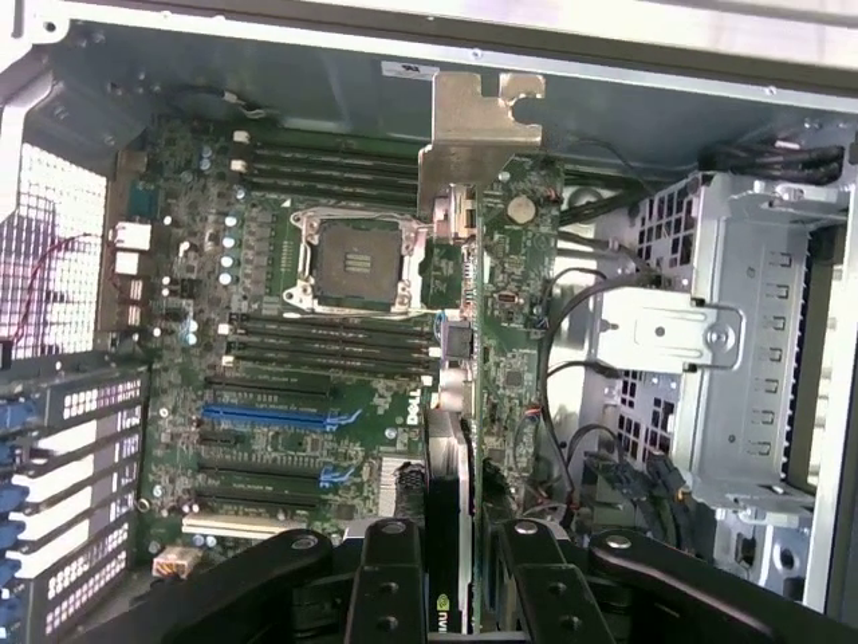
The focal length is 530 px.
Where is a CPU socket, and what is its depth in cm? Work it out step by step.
Pixel: (358, 264)
Opposite edges: (301, 257), (417, 268)
Size in pixels = sqrt((417 - 301)^2 + (268 - 257)^2) = 117 px
Actual size ≈ 8.4 cm
Depth = focal length * actual size / size in pixels = 530 * 8.4 / 117 = 38.1 cm
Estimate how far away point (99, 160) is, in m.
0.33
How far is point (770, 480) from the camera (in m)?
0.31
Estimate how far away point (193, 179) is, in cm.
37.7
